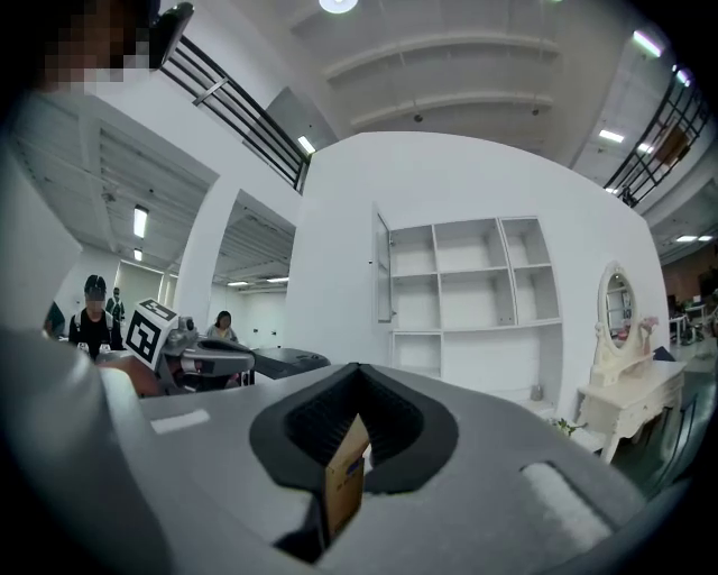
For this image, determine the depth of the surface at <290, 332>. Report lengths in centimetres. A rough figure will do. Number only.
151
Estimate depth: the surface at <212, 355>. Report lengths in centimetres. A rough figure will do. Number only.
18
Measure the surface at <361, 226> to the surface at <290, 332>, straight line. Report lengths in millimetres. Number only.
1177
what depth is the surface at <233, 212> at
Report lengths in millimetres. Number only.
1522
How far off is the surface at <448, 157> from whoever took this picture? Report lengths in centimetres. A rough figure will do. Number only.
123
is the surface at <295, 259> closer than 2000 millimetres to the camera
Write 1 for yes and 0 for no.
1
